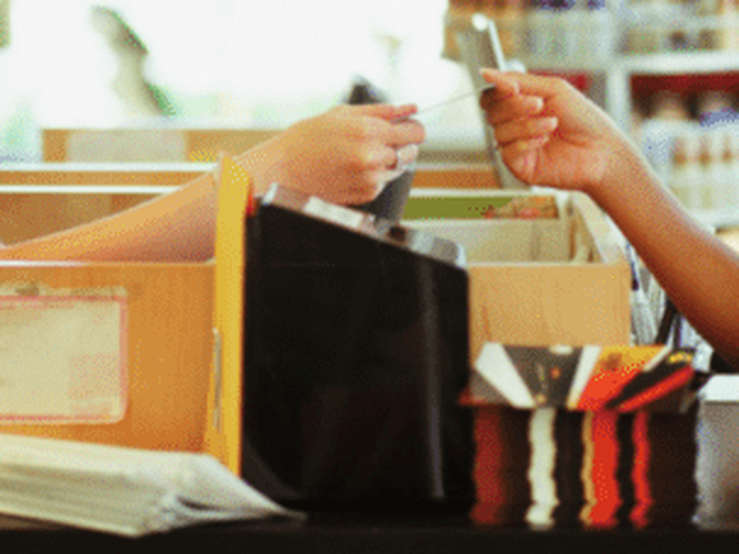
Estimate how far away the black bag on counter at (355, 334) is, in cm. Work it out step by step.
Edge pixels: (351, 211), (351, 511)
True size ≈ 20.1 cm
Size in the image = 511 − 211 = 300 px
Focal length ≈ 4300 px
Distance from the camera = focal length × true size ÷ size in the image = 4300 × 20.1 ÷ 300 = 288.1 cm
